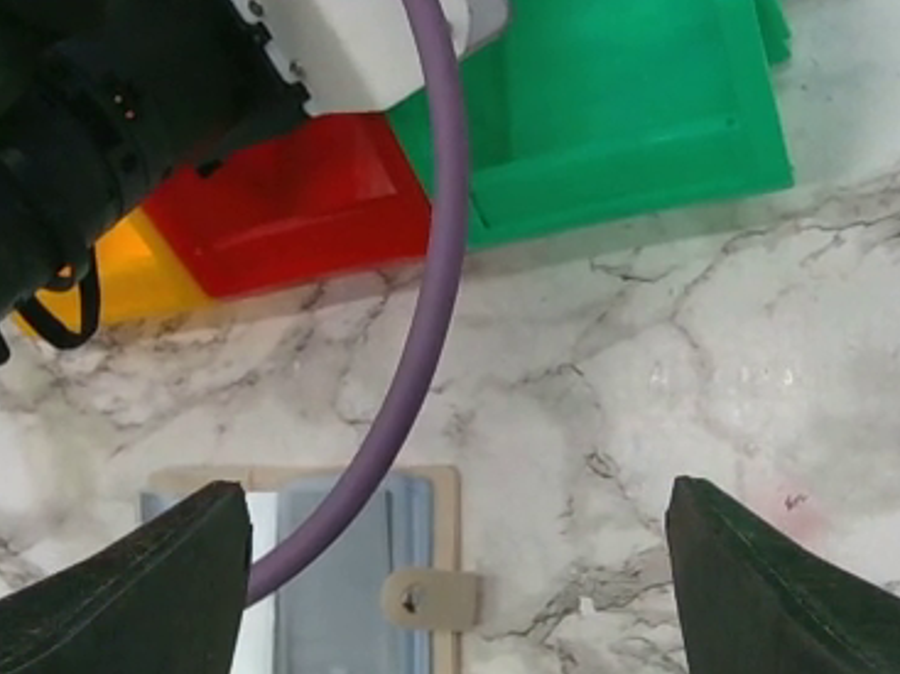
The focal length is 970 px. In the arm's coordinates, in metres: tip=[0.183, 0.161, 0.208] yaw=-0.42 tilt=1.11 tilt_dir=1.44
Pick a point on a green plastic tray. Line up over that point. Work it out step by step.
Green plastic tray: pixel (621, 99)
Going straight down, the gripper lands at: (772, 521)
Gap right in the picture ~ -0.044 m
Gap up in the picture ~ 0.155 m
Picture right, in the arm's axes = (cos(yaw), sin(yaw)) = (cos(-0.42), sin(-0.42)) = (0.913, -0.408)
Picture up, in the arm's axes = (-sin(yaw), cos(yaw)) = (0.408, 0.913)
Move = gap right * picture right + gap up * picture up = -0.044 * (0.913, -0.408) + 0.155 * (0.408, 0.913) = (0.023, 0.159) m
Goal = tip + move = (0.183, 0.161) + (0.023, 0.159) = (0.206, 0.320) m
Length of the move = sqrt(0.023**2 + 0.159**2) = 0.161 m
Lined up to begin with (within 0.02 m)? 0.161 >= 0.02, so no
